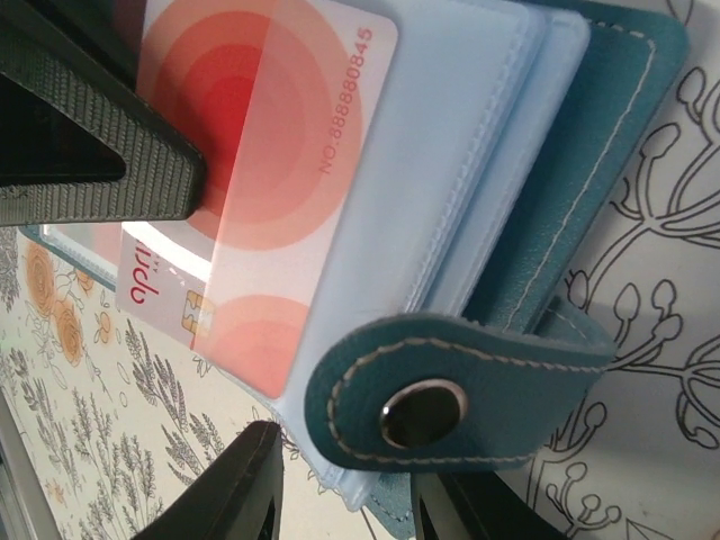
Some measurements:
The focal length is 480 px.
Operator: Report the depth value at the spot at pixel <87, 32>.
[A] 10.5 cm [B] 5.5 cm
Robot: [A] 10.5 cm
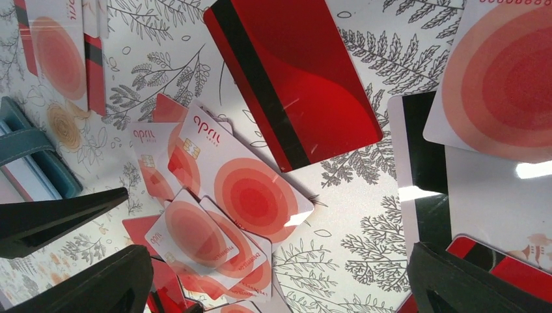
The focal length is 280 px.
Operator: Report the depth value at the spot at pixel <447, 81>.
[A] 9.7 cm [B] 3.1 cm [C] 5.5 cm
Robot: [A] 9.7 cm
